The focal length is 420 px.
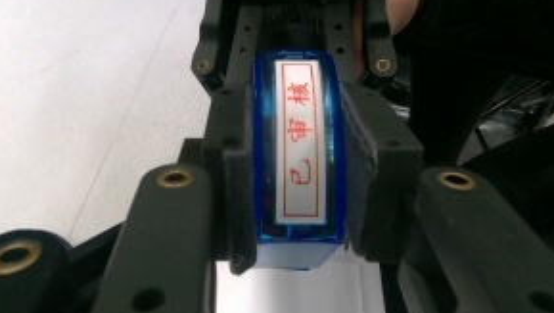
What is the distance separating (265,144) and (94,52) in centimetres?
35.6

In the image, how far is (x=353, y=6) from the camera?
0.17m

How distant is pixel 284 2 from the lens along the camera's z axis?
0.17 m

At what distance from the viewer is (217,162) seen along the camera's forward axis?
0.264 feet

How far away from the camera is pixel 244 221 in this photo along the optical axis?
0.281 feet

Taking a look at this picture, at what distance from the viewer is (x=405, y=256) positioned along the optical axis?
3.31 inches

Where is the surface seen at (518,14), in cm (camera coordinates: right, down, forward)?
(18.6, -11.0, 32.5)

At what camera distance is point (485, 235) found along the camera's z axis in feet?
0.21

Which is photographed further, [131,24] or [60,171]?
[131,24]

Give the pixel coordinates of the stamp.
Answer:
(300,148)

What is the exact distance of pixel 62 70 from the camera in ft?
1.18

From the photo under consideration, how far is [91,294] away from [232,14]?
0.462ft

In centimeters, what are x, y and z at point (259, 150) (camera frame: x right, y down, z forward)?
(-0.4, -0.1, 8.7)

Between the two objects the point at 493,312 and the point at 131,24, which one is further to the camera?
the point at 131,24

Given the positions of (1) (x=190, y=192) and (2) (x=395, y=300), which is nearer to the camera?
(1) (x=190, y=192)

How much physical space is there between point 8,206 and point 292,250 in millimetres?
242

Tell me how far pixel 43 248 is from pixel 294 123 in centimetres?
4.9

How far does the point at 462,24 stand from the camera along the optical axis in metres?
0.32
